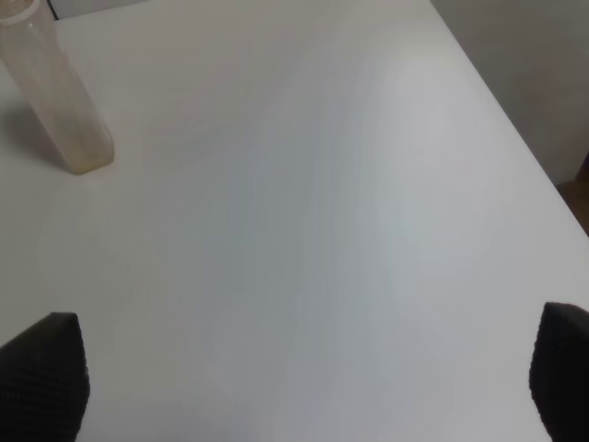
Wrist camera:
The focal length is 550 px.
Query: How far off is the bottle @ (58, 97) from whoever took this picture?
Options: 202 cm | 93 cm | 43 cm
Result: 43 cm
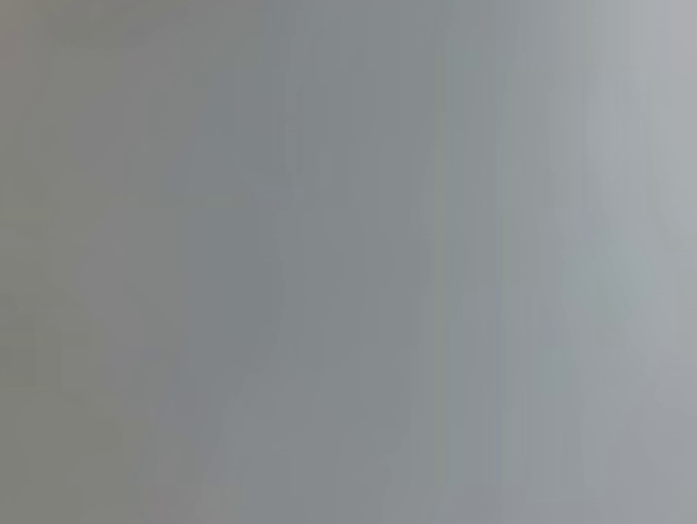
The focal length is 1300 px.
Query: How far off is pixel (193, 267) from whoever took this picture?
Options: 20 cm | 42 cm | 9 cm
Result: 42 cm
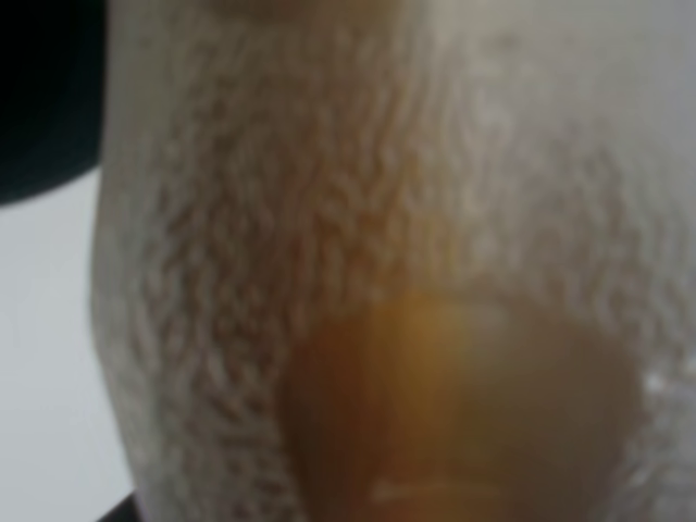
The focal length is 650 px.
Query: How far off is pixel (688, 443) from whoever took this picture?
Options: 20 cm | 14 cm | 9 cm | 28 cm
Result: 9 cm
